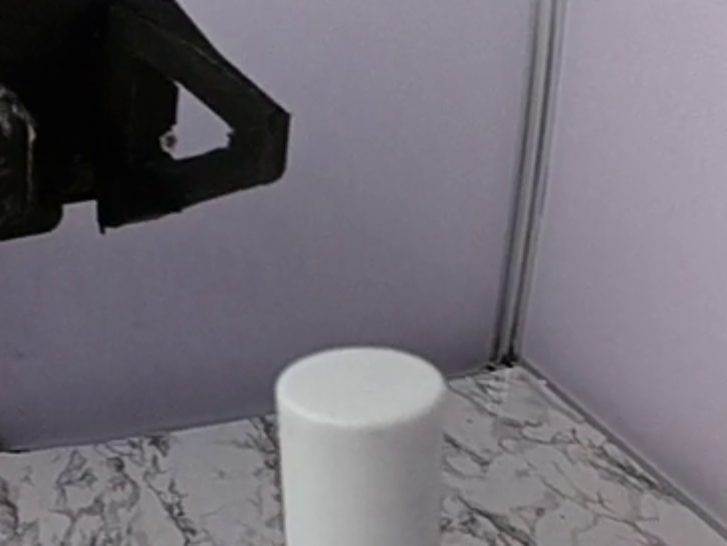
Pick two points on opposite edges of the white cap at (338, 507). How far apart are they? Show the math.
True size ≈ 1.6 cm
Edges: (284, 507), (438, 507)
Apparent size = 438 - 284 = 154 px
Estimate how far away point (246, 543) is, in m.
0.579
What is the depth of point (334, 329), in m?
0.837
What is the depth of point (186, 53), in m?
0.156
